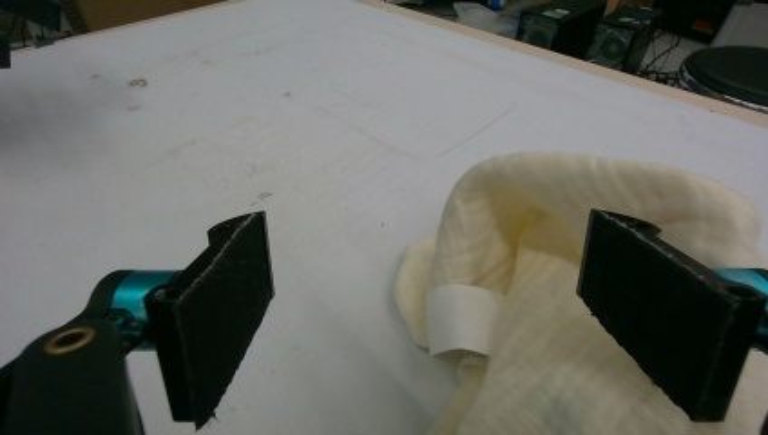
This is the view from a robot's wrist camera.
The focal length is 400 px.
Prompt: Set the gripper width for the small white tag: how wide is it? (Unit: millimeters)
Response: 28 millimeters

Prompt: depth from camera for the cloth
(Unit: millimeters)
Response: 160 millimeters

